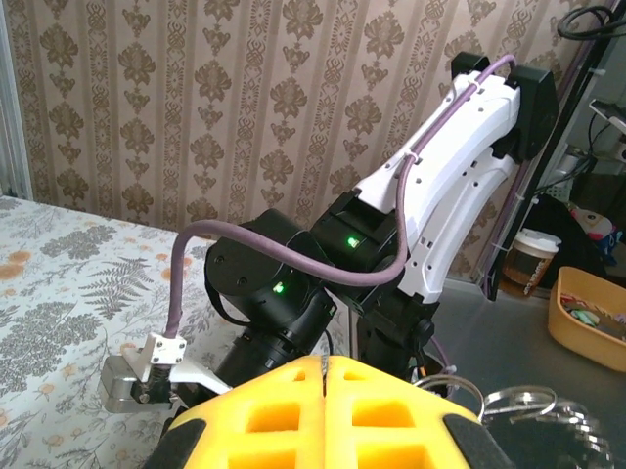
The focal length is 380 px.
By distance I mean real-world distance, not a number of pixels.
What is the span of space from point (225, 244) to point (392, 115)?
532 mm

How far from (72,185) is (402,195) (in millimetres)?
777

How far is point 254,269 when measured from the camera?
0.805 ft

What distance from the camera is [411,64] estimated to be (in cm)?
65.9

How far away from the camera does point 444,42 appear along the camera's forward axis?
2.101 ft

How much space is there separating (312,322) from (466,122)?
23.0 cm

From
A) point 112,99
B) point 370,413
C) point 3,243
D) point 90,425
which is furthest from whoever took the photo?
point 112,99

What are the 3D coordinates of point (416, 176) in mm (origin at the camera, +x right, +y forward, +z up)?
(88, 337, 52)

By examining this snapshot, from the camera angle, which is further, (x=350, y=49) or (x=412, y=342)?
(x=350, y=49)

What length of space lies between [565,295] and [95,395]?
880 mm

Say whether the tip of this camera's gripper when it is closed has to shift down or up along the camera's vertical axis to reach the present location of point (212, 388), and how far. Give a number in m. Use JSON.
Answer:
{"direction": "down", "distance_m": 0.071}

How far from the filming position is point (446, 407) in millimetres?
66

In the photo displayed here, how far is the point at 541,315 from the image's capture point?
77.0 cm

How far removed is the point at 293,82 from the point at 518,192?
476 millimetres

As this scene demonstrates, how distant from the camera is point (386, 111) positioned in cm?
69.7

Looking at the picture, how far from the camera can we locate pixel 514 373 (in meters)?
0.604

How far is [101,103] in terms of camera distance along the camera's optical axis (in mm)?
728

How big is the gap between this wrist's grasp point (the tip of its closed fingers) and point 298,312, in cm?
18.0

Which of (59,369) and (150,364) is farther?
(59,369)

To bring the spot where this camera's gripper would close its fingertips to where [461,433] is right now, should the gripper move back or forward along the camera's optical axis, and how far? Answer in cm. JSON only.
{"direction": "back", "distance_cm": 3.5}

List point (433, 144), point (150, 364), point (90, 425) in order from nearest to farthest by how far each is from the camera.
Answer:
point (150, 364)
point (433, 144)
point (90, 425)

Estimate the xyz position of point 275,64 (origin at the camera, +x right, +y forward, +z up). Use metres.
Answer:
(-0.073, 0.674, 0.302)

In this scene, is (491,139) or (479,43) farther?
(479,43)

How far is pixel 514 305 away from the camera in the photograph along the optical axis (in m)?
0.782

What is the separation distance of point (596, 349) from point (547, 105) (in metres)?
0.490

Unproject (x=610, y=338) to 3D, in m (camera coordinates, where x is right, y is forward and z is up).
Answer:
(0.491, 0.629, -0.173)

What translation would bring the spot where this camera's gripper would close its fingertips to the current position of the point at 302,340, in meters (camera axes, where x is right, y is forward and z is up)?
(-0.012, 0.203, -0.048)
